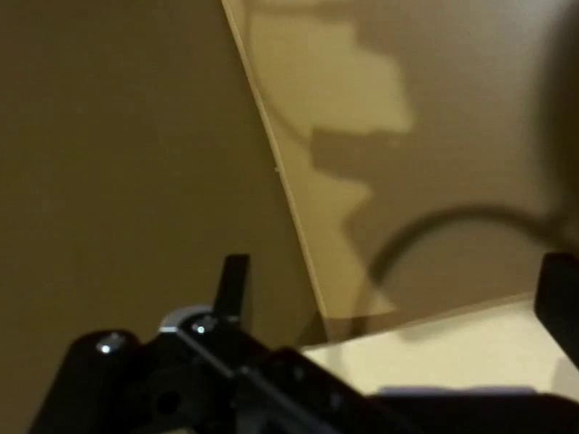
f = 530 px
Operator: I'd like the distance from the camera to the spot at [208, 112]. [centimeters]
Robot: 37.5 cm
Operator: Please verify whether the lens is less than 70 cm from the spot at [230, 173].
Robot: Yep
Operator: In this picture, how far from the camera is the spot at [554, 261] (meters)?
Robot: 0.151 m
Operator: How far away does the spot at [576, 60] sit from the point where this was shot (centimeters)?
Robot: 28.5 cm
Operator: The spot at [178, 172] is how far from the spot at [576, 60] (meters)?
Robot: 0.235 m
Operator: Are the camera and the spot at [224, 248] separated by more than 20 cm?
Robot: Yep
